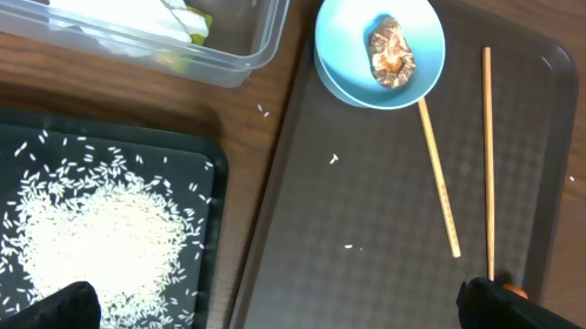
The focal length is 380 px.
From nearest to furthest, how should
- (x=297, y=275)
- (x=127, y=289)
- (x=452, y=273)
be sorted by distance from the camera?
(x=127, y=289), (x=297, y=275), (x=452, y=273)

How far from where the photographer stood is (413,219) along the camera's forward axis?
375mm

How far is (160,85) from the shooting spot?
0.331 meters

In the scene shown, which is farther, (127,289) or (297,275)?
(297,275)

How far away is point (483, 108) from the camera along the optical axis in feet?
1.325

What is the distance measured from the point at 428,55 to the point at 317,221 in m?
0.185

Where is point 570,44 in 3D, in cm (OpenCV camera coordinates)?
(31.4, -13.7, 44.0)

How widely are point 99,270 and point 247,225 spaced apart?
0.417ft

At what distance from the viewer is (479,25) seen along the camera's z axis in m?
0.410

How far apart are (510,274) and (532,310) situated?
0.377 metres

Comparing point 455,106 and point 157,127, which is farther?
point 455,106

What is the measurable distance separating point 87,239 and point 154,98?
130 millimetres

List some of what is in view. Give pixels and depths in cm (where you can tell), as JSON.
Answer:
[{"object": "brown serving tray", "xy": [372, 295], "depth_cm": 36.0}, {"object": "clear tub", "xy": [260, 24]}, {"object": "chopsticks", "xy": [487, 153], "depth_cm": 40.0}, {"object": "small light-blue bowl", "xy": [354, 60], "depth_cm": 37.1}]

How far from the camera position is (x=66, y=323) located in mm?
80

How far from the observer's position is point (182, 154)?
32.8 centimetres

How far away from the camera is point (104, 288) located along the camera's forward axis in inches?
12.02

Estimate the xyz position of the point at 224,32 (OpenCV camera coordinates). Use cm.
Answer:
(-6.3, -12.1, 34.6)

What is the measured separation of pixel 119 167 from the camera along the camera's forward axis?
315 millimetres
